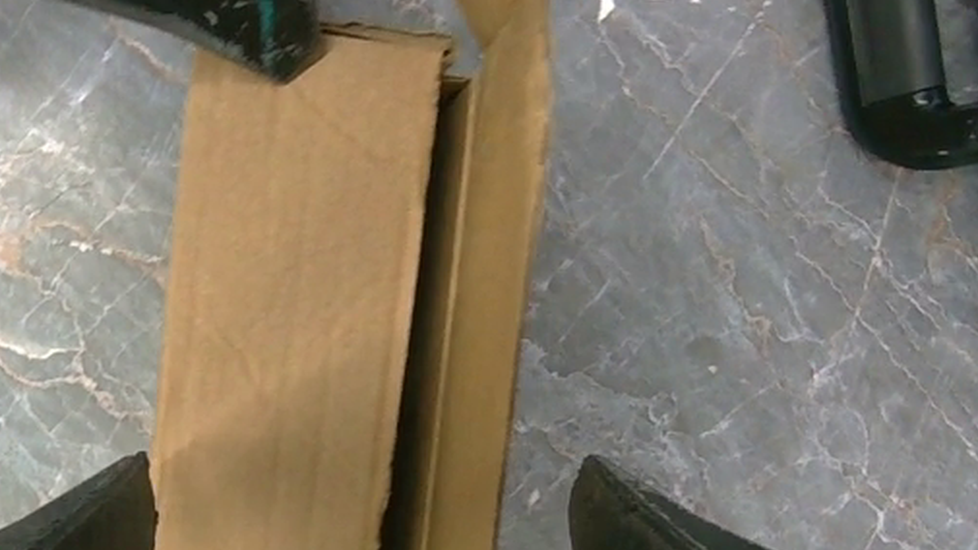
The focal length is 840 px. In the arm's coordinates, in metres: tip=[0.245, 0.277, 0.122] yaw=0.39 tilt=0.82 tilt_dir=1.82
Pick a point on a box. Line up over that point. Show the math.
Box: at (336, 386)
Where the gripper would land: (348, 456)
Error right in the image ≈ -0.002 m
Error up in the image ≈ 0.014 m
Image right, in the arm's axes = (cos(yaw), sin(yaw)) = (cos(0.39), sin(0.39)) = (0.925, 0.380)
Image up, in the arm's axes = (-sin(yaw), cos(yaw)) = (-0.380, 0.925)
Move = error right · image right + error up · image up = -0.002 · (0.925, 0.380) + 0.014 · (-0.380, 0.925) = (-0.007, 0.012) m
Goal = tip + move = (0.245, 0.277) + (-0.007, 0.012) = (0.238, 0.289) m
Distance to move = √((-0.007)² + 0.012²) = 0.014 m
Lined up before the move (within 0.02 m)? 0.014 < 0.02, so yes
